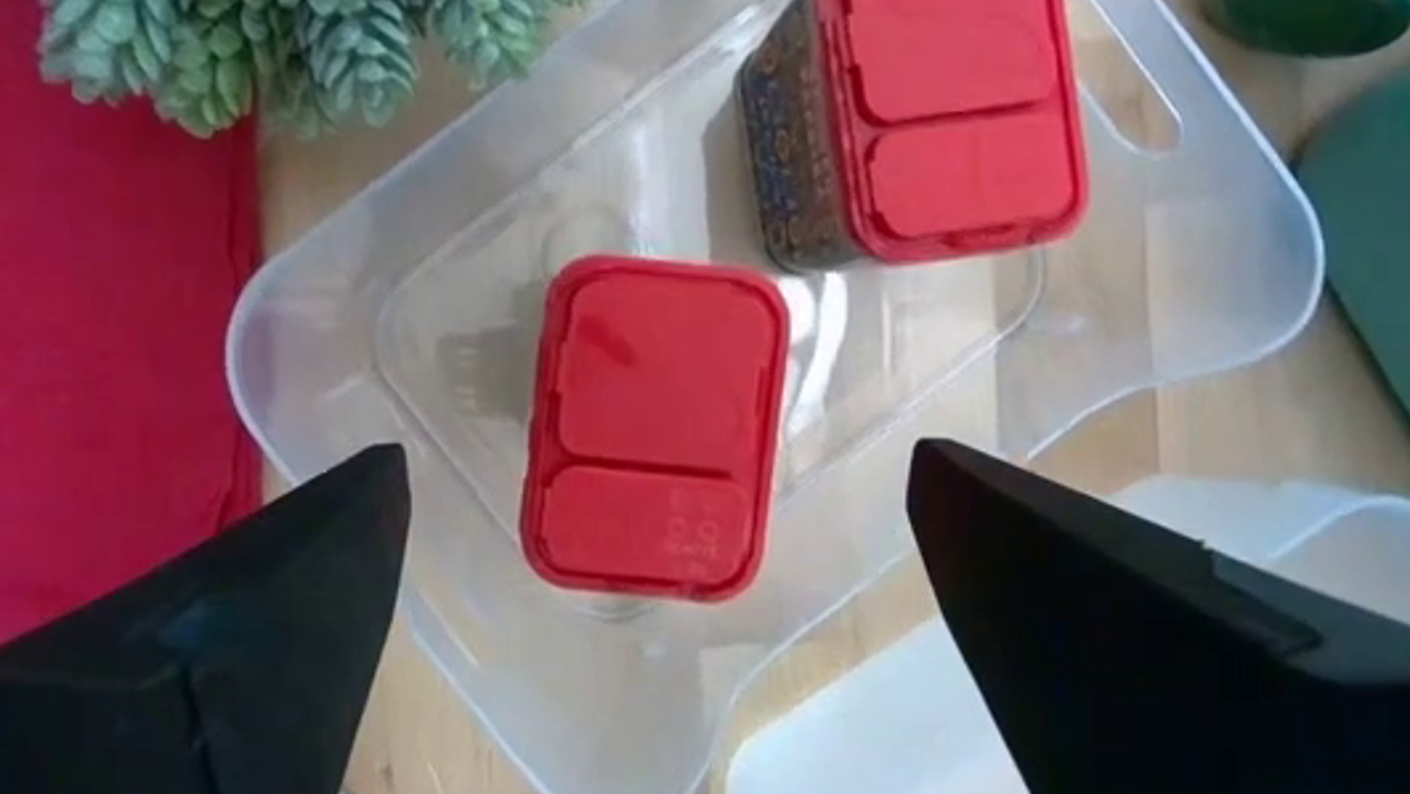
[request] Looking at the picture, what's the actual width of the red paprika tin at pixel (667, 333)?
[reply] The red paprika tin at pixel (667, 333) measures 4.8 cm across.
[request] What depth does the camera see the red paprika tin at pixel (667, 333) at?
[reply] Seen from the camera, the red paprika tin at pixel (667, 333) lies at a depth of 16.7 cm.
